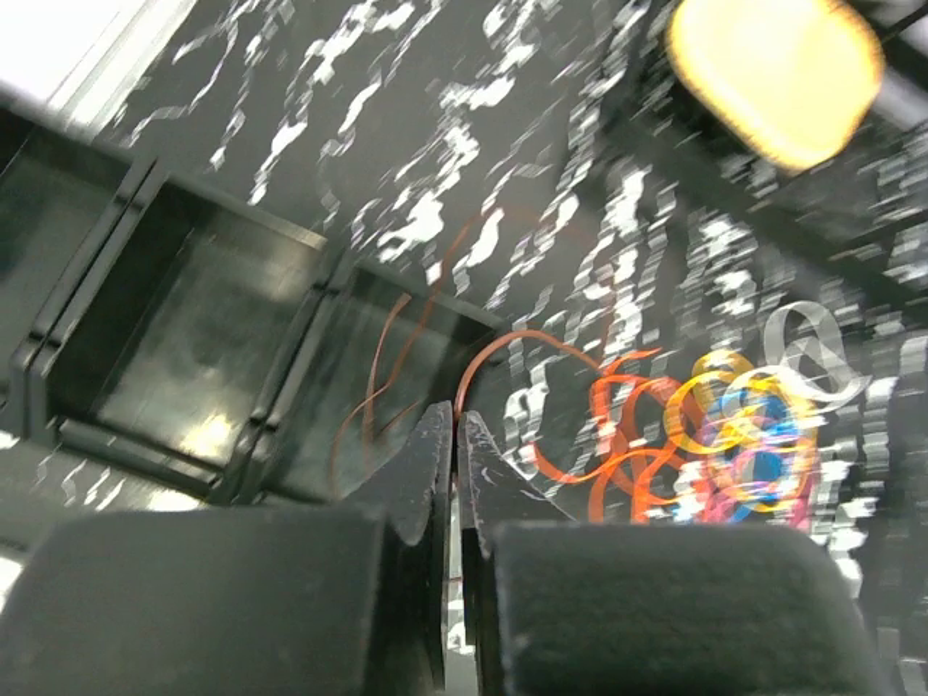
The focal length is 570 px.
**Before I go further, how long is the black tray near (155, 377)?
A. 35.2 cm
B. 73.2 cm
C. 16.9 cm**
C

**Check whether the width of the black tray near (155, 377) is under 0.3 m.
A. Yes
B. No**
A

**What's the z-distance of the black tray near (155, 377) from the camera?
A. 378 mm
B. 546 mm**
A

